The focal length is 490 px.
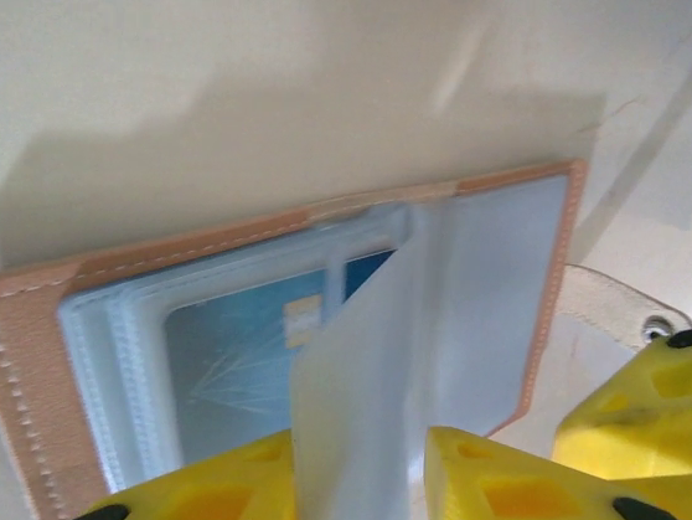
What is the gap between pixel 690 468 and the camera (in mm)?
97

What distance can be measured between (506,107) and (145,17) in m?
0.092

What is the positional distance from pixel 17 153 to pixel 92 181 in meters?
0.010

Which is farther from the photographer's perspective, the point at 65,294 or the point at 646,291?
the point at 646,291

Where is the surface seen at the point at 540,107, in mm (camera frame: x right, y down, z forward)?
(56, -44, 138)

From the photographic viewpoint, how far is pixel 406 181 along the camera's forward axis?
0.118 metres

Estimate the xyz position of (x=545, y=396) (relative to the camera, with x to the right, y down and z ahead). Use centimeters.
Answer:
(9.1, 6.2, 21.8)

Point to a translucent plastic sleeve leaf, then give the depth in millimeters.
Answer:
(361,384), 99 millimeters

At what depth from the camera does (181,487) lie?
69 mm

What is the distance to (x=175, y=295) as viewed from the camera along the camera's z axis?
8.4 centimetres

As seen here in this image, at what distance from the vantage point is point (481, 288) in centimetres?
13.8

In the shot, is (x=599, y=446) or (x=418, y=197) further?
(x=418, y=197)

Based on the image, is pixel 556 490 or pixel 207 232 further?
pixel 207 232

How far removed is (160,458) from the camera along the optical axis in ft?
0.308

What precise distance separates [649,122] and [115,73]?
0.184 metres

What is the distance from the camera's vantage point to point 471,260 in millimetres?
131

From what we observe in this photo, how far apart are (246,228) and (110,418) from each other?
0.042m

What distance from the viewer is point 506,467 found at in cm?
7.1
